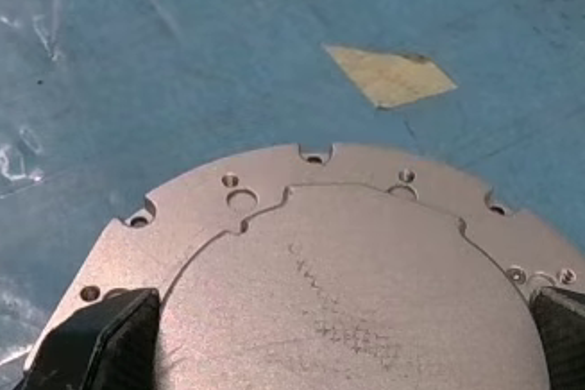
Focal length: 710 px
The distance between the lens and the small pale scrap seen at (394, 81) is 18.9 cm.
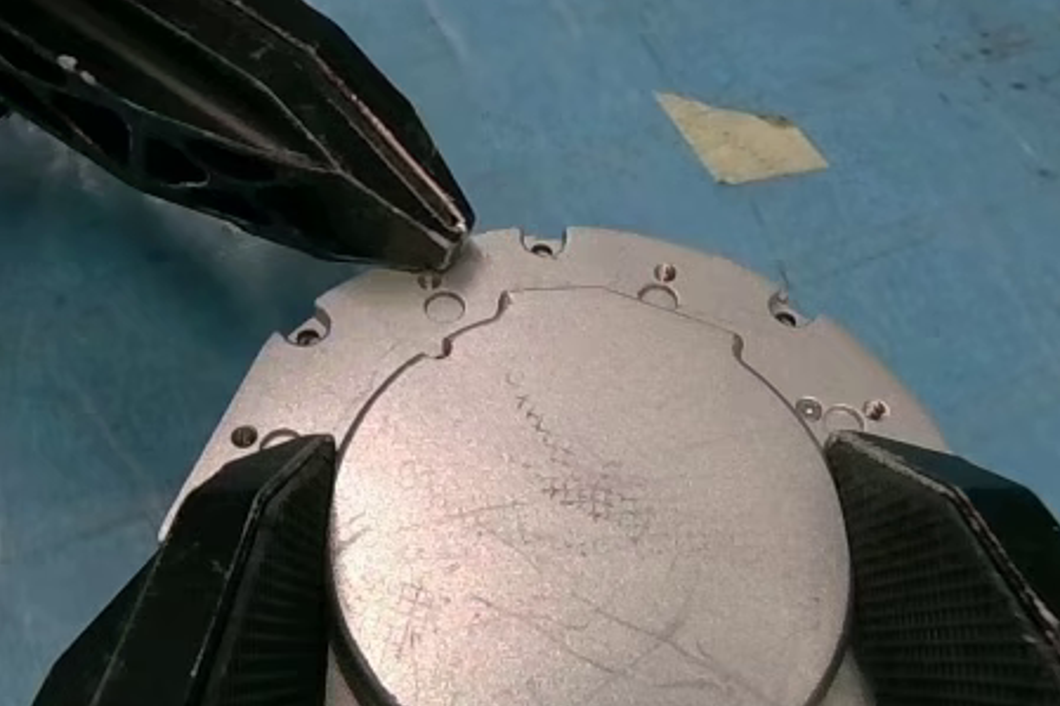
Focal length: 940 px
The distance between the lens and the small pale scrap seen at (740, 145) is 18.8 cm.
